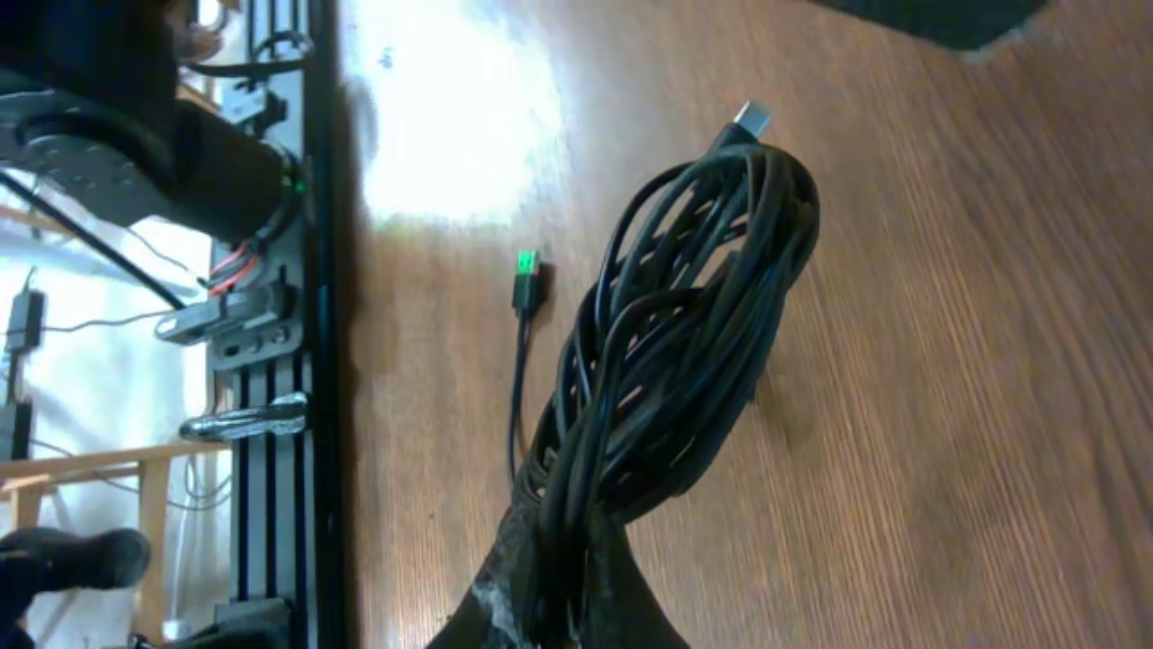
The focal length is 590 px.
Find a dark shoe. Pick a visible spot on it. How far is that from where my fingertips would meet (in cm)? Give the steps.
Where the fingertips would meet: at (570, 538), depth ≈ 9.5 cm
Dark shoe: at (98, 561), depth ≈ 108.9 cm
Forward = object depth - fingertip depth = 108.9 - 9.5 = 99.4 cm
Right of the fingertips ≈ -89.0 cm
Down from the fingertips ≈ 41.3 cm
Total distance = sqrt(forward^2 + right^2 + down^2) = sqrt(99.4^2 + (-89.0)^2 + 41.3^2) = 139.7 cm
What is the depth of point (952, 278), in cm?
23.3
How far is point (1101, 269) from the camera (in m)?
0.215
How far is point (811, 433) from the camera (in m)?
0.239
